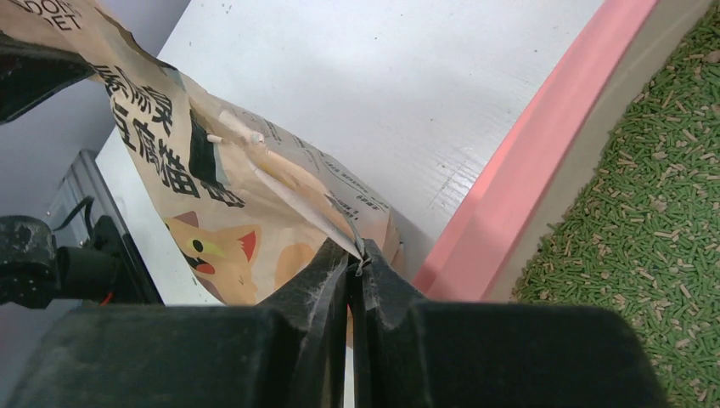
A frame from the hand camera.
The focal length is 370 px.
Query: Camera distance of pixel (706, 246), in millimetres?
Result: ~186 millimetres
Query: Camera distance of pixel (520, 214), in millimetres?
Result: ~136 millimetres
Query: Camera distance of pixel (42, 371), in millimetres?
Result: ~30 millimetres
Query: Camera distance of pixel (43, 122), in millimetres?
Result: ~583 millimetres
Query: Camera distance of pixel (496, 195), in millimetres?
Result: ~147 millimetres
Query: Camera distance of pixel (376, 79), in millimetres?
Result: ~338 millimetres
